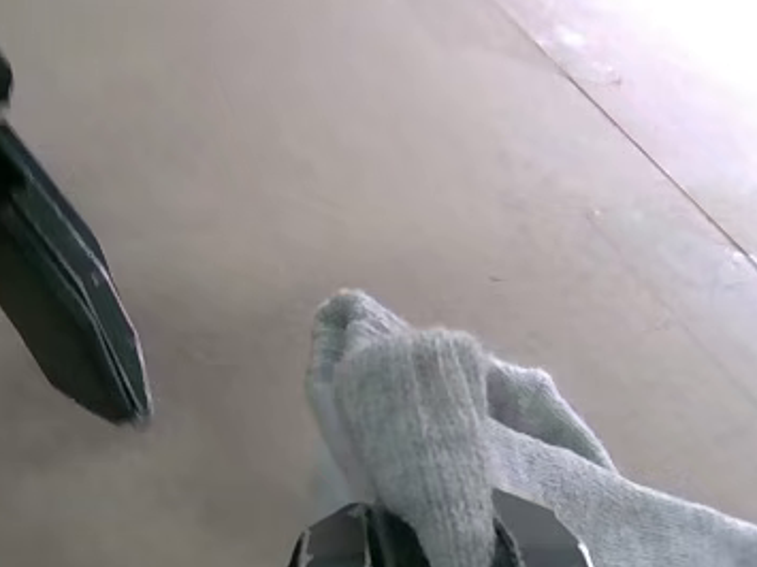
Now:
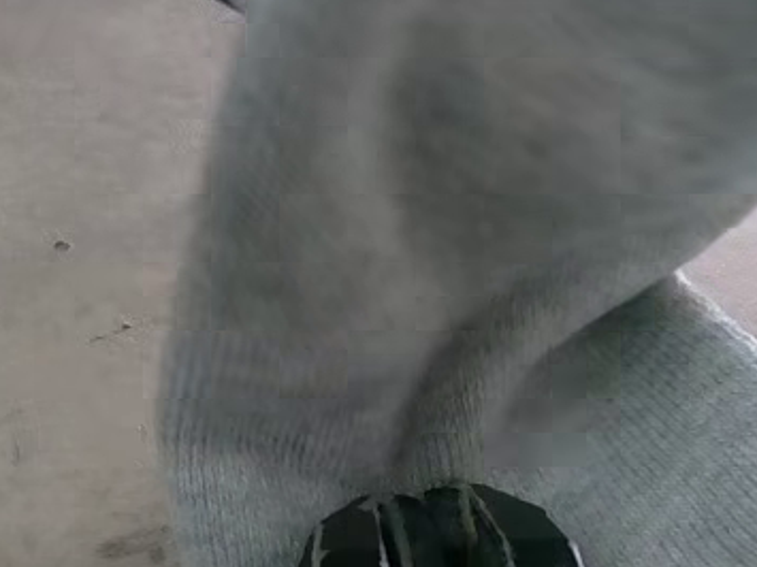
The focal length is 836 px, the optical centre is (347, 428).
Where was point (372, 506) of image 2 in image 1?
on the gripper
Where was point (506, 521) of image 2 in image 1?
on the gripper
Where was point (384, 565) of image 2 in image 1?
on the gripper
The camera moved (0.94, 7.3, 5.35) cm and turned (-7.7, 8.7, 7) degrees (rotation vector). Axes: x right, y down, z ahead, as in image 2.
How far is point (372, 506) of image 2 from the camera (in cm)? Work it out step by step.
Same point in image 1: it moves with the camera, so can't triangulate
Depth ≈ 9.1 cm
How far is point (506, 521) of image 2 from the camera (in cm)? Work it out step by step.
Same point in image 1: it moves with the camera, so can't triangulate
Depth ≈ 8.2 cm
